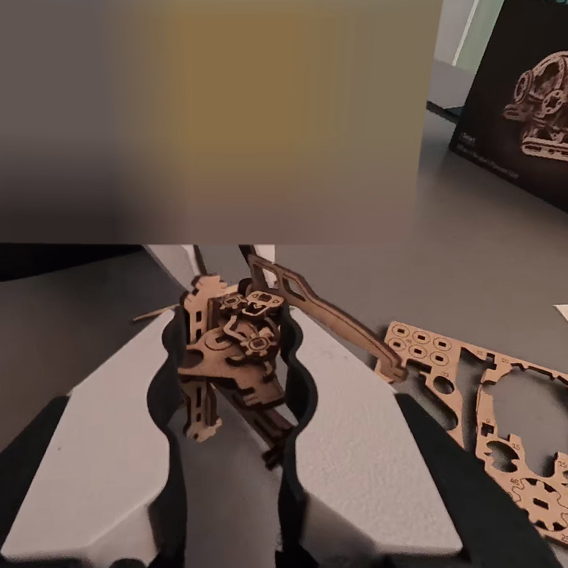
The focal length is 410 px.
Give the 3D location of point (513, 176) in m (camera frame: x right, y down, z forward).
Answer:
(0.214, -0.095, 0.441)

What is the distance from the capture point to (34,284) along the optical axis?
260mm

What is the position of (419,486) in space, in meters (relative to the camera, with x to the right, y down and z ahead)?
(0.024, 0.036, 0.071)

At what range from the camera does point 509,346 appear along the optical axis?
26.4 cm

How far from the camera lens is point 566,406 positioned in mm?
232

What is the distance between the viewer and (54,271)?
10.71 inches

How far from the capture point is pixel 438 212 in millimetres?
386

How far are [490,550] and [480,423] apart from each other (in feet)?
0.55

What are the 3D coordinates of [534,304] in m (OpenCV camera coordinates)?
(0.166, 0.019, 0.299)

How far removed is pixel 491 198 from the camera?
0.42 metres

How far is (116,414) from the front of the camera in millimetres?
81

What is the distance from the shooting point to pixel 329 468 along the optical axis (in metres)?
0.07

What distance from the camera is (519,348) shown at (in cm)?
26.4
